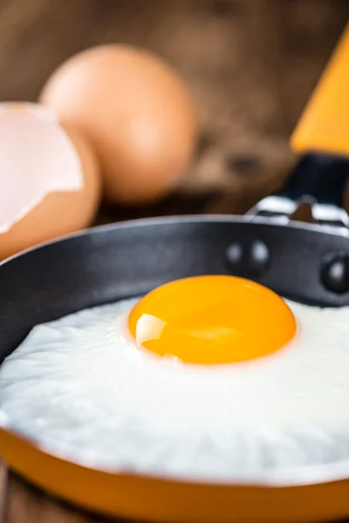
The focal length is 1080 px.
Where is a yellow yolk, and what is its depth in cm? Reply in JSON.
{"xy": [212, 321], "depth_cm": 24.4}
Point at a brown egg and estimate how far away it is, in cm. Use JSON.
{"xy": [127, 118], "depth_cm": 32.8}
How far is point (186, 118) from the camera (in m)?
0.342
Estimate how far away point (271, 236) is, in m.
0.289
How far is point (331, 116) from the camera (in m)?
0.349
